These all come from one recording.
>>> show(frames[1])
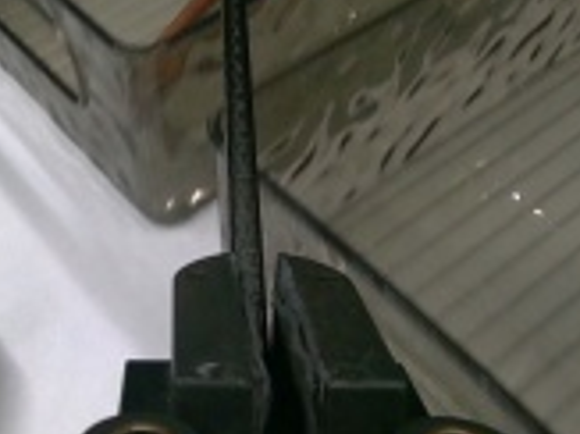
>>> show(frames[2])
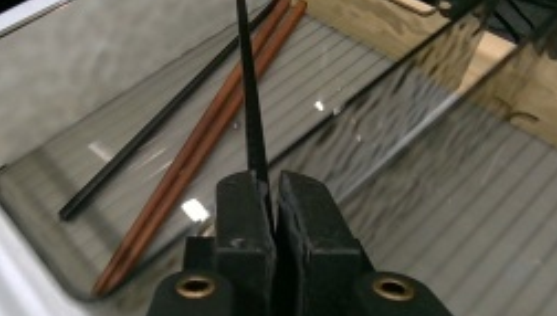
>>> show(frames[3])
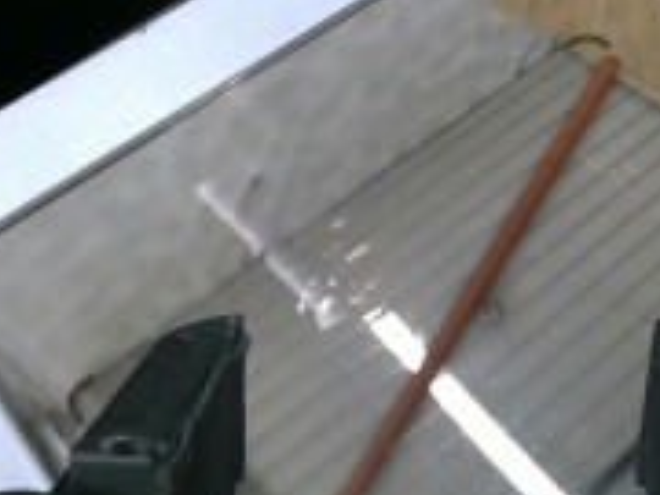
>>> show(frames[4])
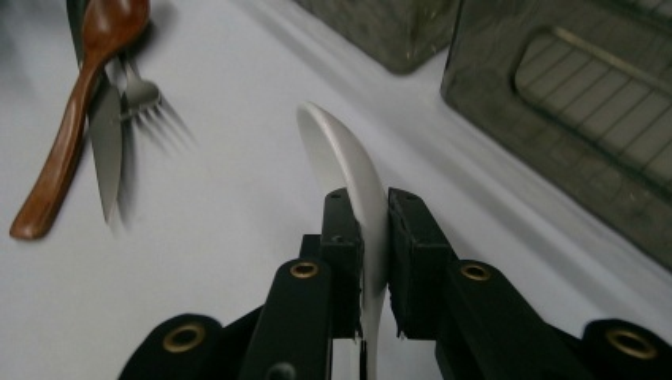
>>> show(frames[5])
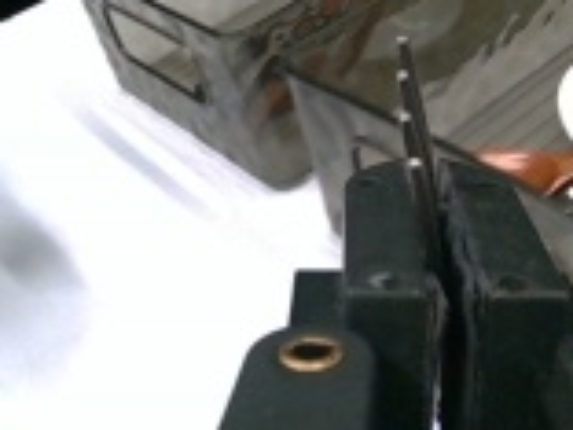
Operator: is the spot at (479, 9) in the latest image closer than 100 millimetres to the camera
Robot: nope
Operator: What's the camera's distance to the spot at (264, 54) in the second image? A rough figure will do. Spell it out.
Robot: three hundred nineteen millimetres
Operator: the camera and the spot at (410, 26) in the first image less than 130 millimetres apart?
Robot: nope
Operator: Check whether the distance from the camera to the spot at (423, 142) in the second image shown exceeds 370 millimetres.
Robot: nope
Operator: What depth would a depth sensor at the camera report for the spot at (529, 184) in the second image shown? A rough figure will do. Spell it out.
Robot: two hundred sixty-five millimetres
